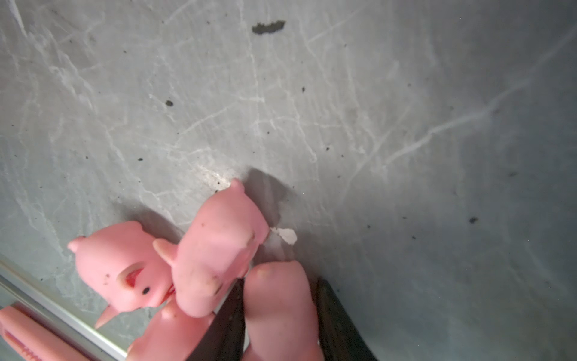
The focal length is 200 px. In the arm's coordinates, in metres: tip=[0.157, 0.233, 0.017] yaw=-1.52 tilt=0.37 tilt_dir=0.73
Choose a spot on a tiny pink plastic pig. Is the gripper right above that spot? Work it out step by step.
Tiny pink plastic pig: pixel (213, 253)
Spot straight below the gripper: (279, 290)
Gap right in the picture ≈ -0.020 m
Gap up in the picture ≈ 0.027 m
Picture right, in the arm's axes = (cos(yaw), sin(yaw)) = (cos(-1.52), sin(-1.52)) = (0.051, -0.999)
Picture up, in the arm's axes = (-sin(yaw), cos(yaw)) = (0.999, 0.051)
Move = gap right × picture right + gap up × picture up = -0.020 × (0.051, -0.999) + 0.027 × (0.999, 0.051) = (0.026, 0.021) m
Target = tip + move = (0.157, 0.233) + (0.026, 0.021) = (0.183, 0.254) m
Length of the move = √(0.026² + 0.021²) = 0.033 m
Lined up (within 0.02 m)? 0.033 ≥ 0.02, so no
